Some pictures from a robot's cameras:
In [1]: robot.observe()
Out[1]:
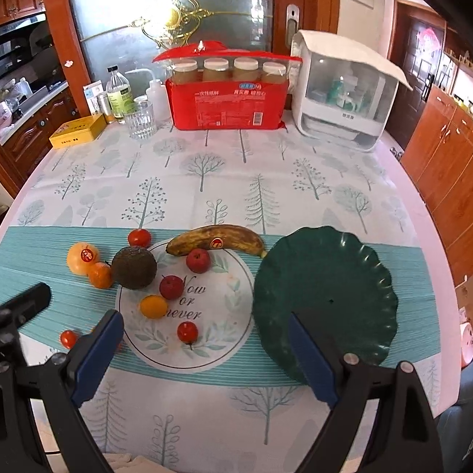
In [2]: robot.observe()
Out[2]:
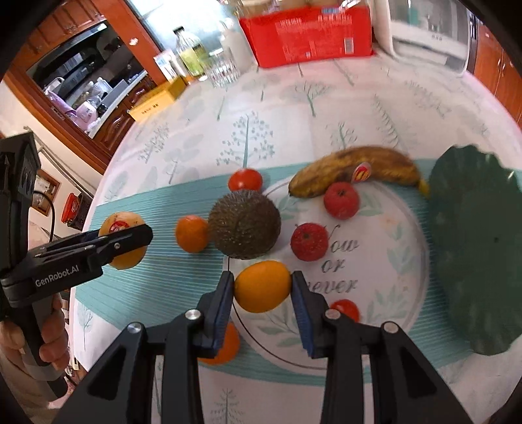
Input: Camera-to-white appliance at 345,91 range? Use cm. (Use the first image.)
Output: 35.5
